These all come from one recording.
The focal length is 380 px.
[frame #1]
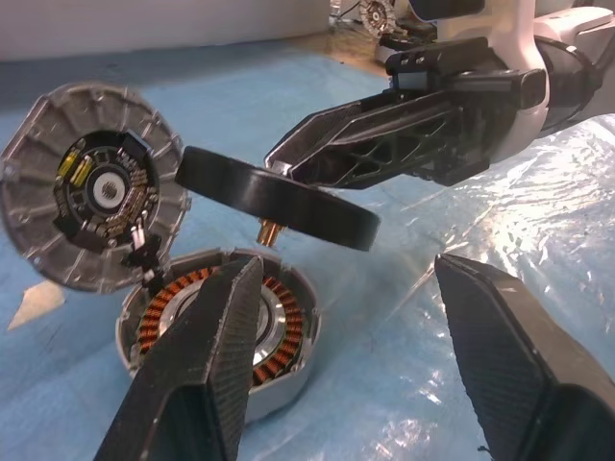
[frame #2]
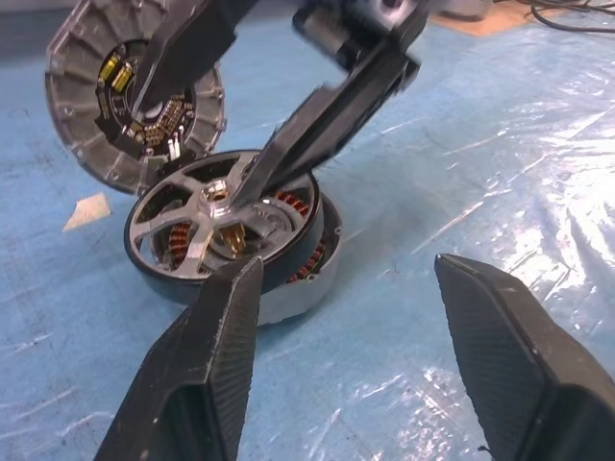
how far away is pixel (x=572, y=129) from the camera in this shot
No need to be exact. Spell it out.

fourteen inches

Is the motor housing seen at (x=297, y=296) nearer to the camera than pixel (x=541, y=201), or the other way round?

the motor housing seen at (x=297, y=296)

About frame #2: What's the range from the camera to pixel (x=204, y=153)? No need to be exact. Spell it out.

eight inches

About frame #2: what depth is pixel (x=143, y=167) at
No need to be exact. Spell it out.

seven inches

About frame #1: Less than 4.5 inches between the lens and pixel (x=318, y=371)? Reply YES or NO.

NO

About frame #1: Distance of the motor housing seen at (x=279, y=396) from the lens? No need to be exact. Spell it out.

seven inches

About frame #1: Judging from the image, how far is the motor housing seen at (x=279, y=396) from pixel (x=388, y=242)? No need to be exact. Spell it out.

six inches

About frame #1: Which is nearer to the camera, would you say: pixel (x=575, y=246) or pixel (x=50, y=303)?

pixel (x=50, y=303)

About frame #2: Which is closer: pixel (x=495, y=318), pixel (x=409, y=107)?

pixel (x=495, y=318)

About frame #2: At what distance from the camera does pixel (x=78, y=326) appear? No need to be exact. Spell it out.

seven inches

